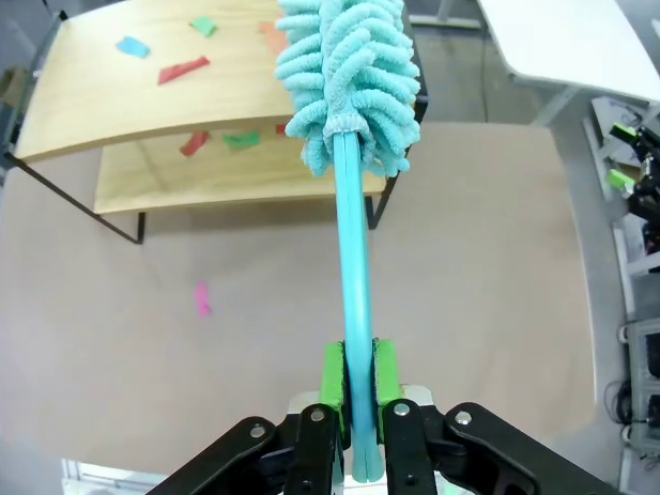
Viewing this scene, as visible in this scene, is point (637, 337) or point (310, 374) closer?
point (310, 374)

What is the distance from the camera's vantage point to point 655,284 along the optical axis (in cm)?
158.2

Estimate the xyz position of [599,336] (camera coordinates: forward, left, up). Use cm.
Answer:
(151.6, -129.0, -42.1)

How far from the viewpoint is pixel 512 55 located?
2.440ft

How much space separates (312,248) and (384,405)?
20.53 inches

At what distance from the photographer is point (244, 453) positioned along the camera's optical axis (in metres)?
0.089

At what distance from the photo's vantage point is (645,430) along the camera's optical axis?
1.219 meters

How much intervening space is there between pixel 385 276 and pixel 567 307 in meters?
0.348

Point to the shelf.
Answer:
(126, 96)

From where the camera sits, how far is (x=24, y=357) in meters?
0.561

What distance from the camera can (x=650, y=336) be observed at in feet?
4.423

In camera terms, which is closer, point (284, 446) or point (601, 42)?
point (284, 446)

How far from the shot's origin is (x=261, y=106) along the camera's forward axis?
302mm

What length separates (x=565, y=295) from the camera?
0.616m

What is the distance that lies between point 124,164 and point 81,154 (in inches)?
11.54

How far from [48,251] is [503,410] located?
874mm

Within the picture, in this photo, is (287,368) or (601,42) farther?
(601,42)

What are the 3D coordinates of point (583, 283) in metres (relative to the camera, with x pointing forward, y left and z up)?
(0.622, -0.476, -0.067)
